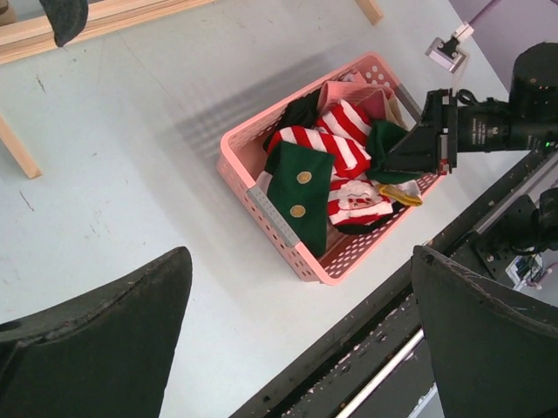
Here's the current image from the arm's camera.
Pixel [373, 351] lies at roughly 49.9 centimetres from the camera.
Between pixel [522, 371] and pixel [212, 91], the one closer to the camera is pixel [522, 371].
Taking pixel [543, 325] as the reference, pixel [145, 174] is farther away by 39.1 centimetres.
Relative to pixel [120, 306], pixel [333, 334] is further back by 39.6 centimetres.
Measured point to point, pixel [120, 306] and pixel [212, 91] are 46.7 centimetres apart.
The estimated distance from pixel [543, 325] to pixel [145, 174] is 44.8 centimetres.
